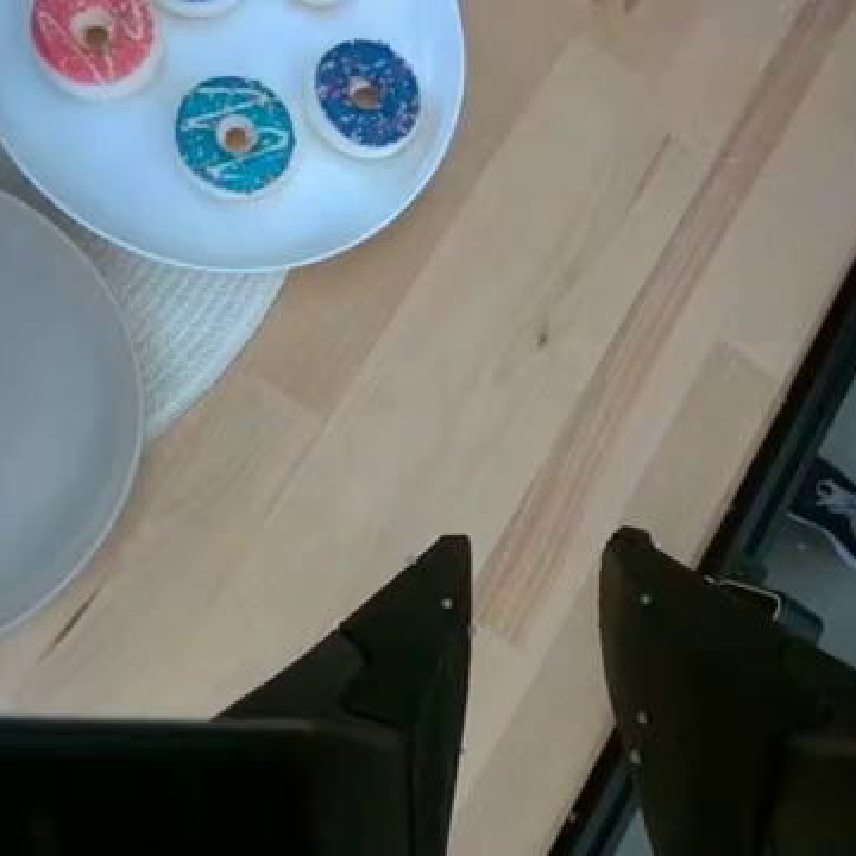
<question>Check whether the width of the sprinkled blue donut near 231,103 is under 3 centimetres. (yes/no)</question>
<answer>No.</answer>
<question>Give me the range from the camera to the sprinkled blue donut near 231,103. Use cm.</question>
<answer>31.2</answer>
